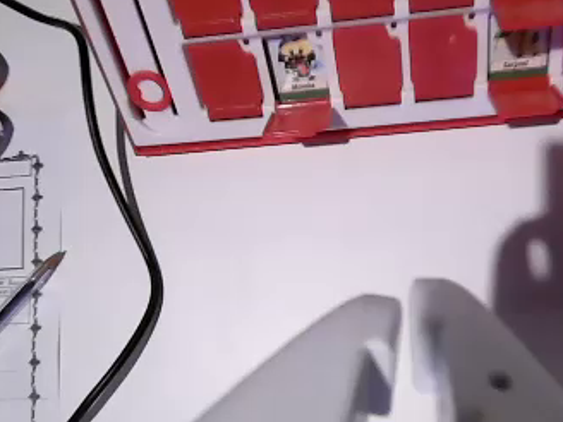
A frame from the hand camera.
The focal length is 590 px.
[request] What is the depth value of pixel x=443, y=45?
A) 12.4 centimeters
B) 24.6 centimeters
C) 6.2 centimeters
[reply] B
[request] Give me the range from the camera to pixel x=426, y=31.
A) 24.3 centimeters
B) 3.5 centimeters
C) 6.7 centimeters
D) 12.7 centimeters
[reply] A
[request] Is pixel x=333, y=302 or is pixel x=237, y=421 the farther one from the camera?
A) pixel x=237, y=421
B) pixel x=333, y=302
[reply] B
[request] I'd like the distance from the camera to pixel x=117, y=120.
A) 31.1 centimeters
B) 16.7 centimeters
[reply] A
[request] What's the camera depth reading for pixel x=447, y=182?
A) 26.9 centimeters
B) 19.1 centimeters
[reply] A
